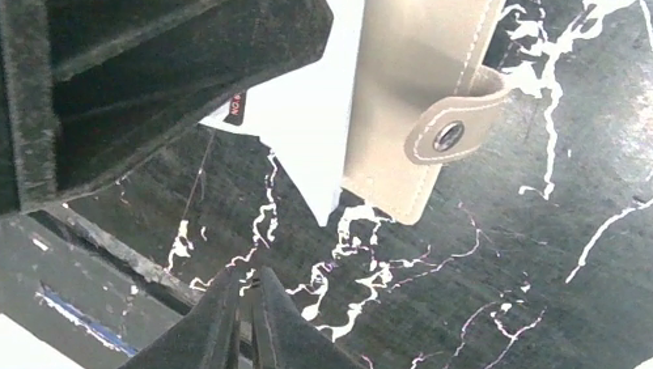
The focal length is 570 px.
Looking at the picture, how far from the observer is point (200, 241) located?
0.979ft

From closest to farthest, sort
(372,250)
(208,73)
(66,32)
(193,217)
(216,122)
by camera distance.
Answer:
(66,32) < (208,73) < (216,122) < (372,250) < (193,217)

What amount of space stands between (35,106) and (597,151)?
0.190 meters

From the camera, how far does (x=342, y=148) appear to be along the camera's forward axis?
0.220m

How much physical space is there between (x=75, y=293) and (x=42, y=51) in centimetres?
35.0

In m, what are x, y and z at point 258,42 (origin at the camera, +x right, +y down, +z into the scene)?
(-0.014, -0.028, 0.114)

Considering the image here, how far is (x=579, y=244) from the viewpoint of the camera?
0.748ft

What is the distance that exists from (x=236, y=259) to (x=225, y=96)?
0.193 m

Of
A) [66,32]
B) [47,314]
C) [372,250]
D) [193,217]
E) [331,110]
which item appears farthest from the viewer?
[47,314]

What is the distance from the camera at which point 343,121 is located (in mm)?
212

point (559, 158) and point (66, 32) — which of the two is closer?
point (66, 32)

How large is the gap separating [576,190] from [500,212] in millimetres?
28

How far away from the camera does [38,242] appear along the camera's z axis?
358mm

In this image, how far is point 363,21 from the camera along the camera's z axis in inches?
7.90

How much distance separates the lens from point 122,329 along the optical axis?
0.371m

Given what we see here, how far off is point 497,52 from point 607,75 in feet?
0.112

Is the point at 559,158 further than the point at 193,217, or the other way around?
the point at 193,217

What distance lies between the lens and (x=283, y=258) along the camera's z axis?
0.284 metres

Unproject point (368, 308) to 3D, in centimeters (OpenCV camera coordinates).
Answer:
(1.9, 6.1, 28.1)

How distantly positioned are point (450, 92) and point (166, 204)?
0.535 feet

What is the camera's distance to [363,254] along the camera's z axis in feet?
0.872

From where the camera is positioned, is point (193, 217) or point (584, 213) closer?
point (584, 213)

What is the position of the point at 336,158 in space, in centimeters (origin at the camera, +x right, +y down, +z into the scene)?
(0.3, -1.0, 22.4)
